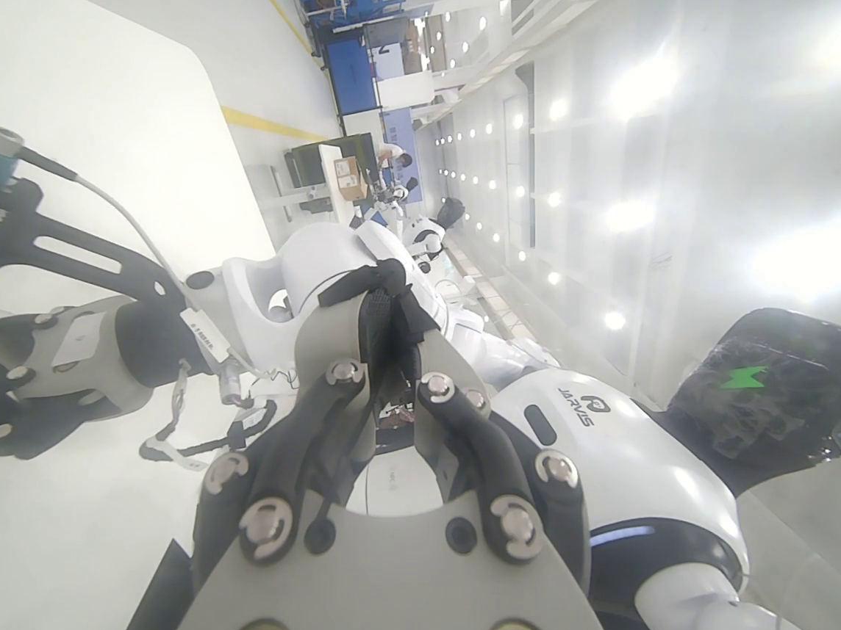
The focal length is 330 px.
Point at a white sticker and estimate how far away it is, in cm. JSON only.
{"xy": [82, 338], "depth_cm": 18.8}
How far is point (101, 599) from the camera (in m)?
0.303
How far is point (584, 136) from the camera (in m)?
4.821
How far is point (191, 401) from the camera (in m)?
0.468
